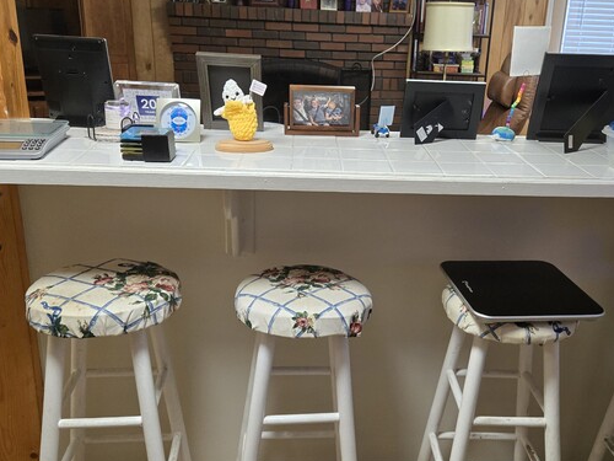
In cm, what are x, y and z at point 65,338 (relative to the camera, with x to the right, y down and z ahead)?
(-51, 23, 138)

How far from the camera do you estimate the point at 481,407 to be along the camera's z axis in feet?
5.76

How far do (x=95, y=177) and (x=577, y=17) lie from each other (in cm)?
526

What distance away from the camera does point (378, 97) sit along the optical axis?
17.4 feet

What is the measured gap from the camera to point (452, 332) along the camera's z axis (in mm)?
1523

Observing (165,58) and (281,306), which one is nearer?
(281,306)

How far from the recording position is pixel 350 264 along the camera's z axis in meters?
1.61

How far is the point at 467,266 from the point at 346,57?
390 cm

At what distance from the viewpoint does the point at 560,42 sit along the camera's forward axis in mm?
5405

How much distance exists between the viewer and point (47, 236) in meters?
1.63

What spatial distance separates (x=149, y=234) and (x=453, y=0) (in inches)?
162

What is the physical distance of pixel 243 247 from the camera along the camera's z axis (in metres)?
1.58

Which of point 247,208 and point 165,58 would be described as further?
point 165,58

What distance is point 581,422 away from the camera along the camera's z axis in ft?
5.76

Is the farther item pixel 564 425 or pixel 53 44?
pixel 564 425

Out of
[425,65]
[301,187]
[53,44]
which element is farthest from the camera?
[425,65]

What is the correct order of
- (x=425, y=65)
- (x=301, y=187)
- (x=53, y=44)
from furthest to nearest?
(x=425, y=65) → (x=53, y=44) → (x=301, y=187)

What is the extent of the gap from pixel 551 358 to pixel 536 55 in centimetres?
86

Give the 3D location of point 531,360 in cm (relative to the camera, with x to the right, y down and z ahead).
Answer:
(59, 34, 156)

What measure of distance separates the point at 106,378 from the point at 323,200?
0.77 metres

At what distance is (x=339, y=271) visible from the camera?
1532 mm

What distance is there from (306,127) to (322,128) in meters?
0.04

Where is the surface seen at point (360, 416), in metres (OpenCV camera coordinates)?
(0.16, 0.53, 1.77)
